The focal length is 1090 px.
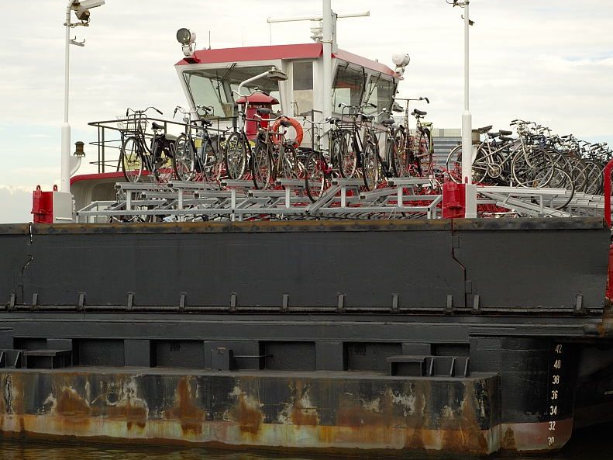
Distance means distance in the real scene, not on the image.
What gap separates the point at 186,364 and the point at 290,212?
2531 mm

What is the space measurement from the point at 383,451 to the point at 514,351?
1486mm

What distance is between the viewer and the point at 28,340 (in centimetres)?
1129

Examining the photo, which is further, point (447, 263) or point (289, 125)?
point (289, 125)

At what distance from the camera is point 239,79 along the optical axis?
1647 cm

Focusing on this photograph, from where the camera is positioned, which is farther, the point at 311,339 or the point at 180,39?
the point at 180,39

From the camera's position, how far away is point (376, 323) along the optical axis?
10275 millimetres

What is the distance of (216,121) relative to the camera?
16.7 meters

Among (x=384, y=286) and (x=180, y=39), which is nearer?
(x=384, y=286)

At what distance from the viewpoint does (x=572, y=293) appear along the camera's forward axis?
9855 mm

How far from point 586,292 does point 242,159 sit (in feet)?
17.7

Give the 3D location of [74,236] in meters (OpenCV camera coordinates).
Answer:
(-2.38, 0.07, 11.22)

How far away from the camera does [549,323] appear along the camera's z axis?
9904 millimetres

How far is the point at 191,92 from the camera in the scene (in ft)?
55.2

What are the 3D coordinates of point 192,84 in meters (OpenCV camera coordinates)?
(-1.75, -2.24, 16.77)

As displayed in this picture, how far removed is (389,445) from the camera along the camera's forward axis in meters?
9.90

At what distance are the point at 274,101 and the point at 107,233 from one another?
4655 millimetres

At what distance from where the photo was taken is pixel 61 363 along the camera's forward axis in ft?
36.1

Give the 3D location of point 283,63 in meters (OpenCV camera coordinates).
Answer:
(-0.34, -2.41, 15.88)

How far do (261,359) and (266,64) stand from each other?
662cm

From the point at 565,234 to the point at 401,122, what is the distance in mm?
6304
